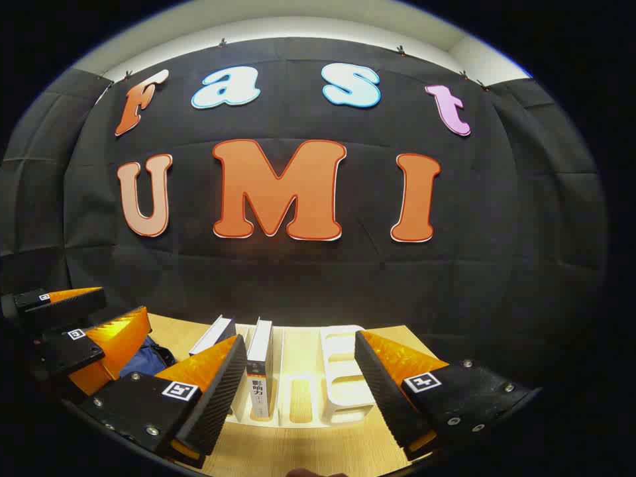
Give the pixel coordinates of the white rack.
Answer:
(342, 391)

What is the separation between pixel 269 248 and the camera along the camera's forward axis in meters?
0.548

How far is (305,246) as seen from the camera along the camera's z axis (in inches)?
21.58

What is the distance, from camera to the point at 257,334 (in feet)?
0.976

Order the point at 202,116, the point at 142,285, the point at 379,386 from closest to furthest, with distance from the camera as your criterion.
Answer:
the point at 379,386
the point at 202,116
the point at 142,285

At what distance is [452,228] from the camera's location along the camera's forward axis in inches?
21.44

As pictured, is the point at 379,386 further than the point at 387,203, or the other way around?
the point at 387,203

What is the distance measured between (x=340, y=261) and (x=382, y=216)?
17.3 centimetres

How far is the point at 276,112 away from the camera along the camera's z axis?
0.460m

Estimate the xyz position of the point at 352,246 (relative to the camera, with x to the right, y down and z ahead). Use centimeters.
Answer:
(9.0, 2.4, 55.1)

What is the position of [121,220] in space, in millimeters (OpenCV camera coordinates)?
(-675, -81, 502)

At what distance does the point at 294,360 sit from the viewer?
42.5 centimetres

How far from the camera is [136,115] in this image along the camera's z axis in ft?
1.346

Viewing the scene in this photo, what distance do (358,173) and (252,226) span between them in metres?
0.307

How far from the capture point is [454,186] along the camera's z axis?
0.515m

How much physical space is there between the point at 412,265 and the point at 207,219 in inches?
23.47

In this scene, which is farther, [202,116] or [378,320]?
[378,320]

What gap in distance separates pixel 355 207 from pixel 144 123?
0.753m
